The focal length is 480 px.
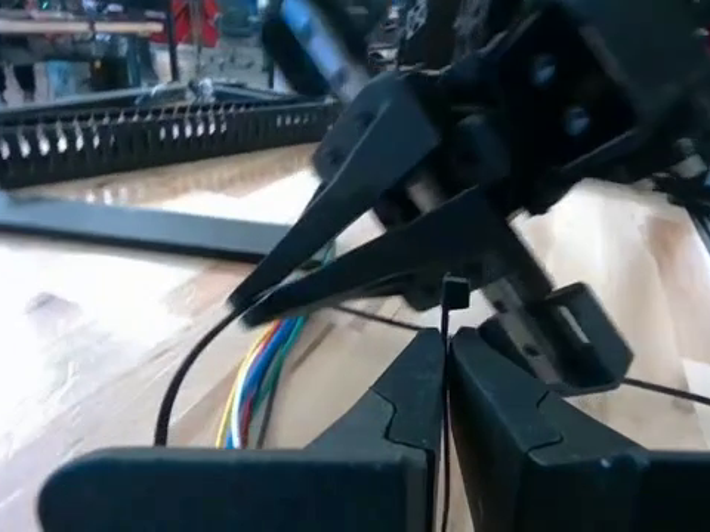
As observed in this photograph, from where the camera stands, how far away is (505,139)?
15.5 cm

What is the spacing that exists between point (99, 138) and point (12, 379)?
0.29 meters

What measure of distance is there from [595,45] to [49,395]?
0.25 meters

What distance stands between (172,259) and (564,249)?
1.009 ft

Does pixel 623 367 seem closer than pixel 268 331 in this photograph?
Yes

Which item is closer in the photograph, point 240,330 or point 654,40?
point 654,40

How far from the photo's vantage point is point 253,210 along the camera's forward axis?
16.27 inches

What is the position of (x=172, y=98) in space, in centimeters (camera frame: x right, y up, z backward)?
(-26.6, 24.6, -72.6)

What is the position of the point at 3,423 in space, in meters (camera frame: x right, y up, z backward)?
(-0.140, -0.063, -0.202)

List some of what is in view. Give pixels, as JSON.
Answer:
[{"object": "thin black zip tie strand", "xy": [445, 319]}]

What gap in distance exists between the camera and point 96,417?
20.7cm

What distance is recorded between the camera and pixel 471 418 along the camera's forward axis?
0.261ft

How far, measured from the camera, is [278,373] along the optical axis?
0.24 metres

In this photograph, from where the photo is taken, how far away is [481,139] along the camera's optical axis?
155 millimetres

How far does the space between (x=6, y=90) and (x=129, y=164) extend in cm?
369.3

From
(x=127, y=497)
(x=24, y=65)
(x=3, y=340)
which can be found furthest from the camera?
(x=24, y=65)

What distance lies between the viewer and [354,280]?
0.14m

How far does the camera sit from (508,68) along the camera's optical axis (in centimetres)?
15.2
